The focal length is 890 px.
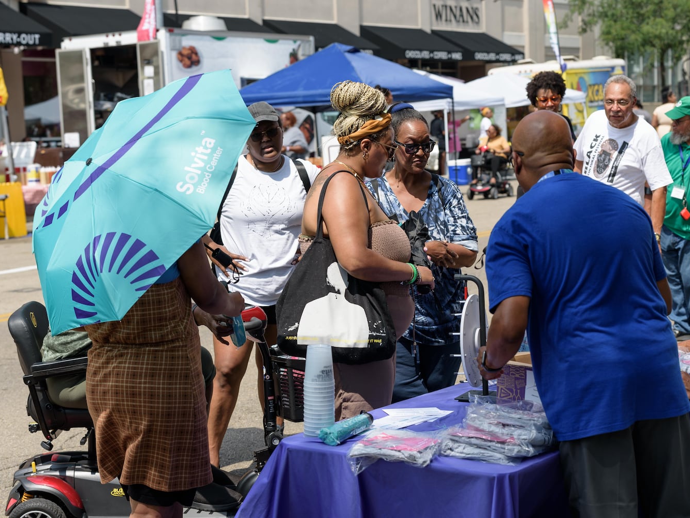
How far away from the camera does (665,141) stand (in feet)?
23.9

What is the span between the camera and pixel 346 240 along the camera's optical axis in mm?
3428

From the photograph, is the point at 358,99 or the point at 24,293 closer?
the point at 358,99

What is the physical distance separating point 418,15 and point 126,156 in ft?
104

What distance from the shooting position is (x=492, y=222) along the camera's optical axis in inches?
597

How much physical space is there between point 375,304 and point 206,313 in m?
0.66

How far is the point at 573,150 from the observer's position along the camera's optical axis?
9.67 feet

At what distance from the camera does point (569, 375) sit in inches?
106

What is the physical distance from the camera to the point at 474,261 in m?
4.39

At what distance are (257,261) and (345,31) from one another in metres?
26.2

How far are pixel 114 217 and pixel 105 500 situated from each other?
1744 mm

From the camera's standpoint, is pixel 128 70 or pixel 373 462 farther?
pixel 128 70

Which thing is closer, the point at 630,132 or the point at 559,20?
the point at 630,132

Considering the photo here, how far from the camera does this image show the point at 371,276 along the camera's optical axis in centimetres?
348

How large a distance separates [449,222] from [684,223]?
3288 millimetres

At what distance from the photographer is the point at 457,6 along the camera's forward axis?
35.2 metres

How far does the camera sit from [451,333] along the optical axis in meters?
4.35

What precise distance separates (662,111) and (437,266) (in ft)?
48.8

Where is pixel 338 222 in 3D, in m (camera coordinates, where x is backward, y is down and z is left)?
(-3.46, -0.14, 0.03)

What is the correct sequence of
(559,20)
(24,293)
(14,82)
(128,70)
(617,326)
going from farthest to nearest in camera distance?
1. (559,20)
2. (14,82)
3. (128,70)
4. (24,293)
5. (617,326)

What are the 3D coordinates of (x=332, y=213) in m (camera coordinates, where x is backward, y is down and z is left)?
(-3.48, -0.18, 0.05)

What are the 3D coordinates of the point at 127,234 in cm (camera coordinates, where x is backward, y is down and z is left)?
(-292, -8, 71)

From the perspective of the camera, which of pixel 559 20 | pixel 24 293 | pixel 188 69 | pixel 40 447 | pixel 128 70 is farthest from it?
pixel 559 20
